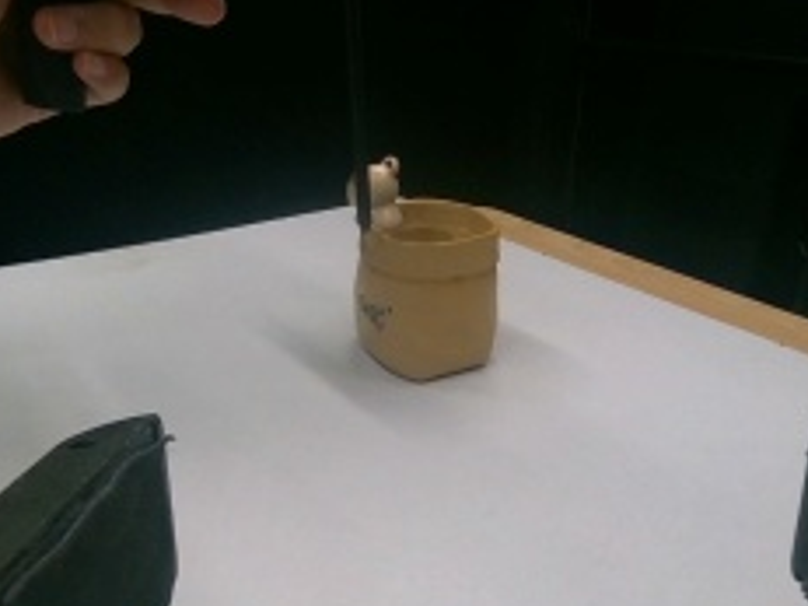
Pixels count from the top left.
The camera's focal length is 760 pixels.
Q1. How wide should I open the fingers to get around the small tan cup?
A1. 74 mm

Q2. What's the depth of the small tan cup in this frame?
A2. 372 mm

